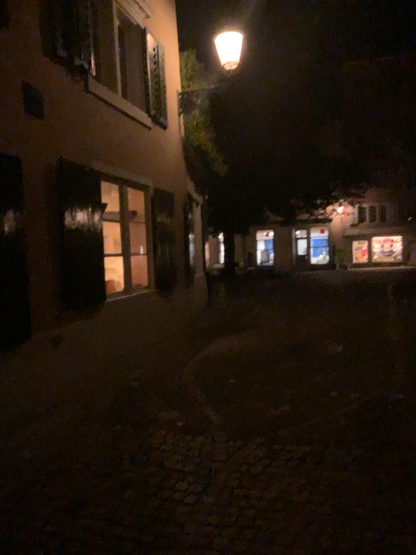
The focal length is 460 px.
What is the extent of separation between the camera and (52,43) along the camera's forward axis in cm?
451

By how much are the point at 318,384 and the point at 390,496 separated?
2.04 m

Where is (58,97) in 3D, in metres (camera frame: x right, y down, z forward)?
(-1.46, -1.71, 4.57)

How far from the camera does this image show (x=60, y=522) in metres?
2.52

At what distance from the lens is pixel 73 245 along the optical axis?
4.70 m

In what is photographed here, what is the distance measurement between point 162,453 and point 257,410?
3.48 ft

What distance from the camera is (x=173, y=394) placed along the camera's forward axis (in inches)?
175

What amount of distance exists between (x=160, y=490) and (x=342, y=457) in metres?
1.19

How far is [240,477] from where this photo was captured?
2.90 m

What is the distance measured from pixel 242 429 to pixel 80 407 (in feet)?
4.90

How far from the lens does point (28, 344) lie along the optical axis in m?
4.00

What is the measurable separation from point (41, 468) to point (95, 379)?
165cm

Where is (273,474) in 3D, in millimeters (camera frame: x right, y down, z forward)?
(410, 1264, 2889)

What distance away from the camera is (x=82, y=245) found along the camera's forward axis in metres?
4.84

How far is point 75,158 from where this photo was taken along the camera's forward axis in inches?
191

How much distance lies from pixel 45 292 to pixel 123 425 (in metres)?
1.39

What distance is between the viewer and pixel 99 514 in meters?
2.58

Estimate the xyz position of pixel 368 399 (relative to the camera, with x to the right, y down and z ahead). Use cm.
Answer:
(142, 112, 408)
